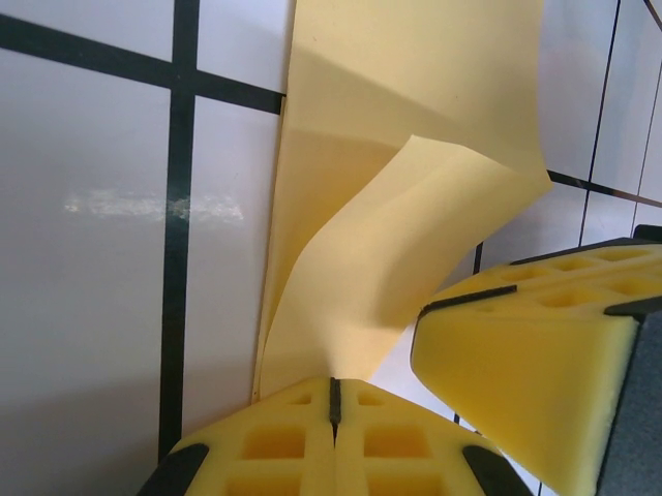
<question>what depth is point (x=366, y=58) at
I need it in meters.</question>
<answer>0.089 meters.</answer>
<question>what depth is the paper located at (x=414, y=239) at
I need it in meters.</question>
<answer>0.107 meters.</answer>
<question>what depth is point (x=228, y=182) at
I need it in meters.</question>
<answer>0.072 meters.</answer>
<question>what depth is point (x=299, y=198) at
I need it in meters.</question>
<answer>0.082 meters.</answer>
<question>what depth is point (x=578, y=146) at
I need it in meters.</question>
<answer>0.181 meters.</answer>
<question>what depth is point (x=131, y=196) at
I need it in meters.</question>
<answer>0.061 meters.</answer>
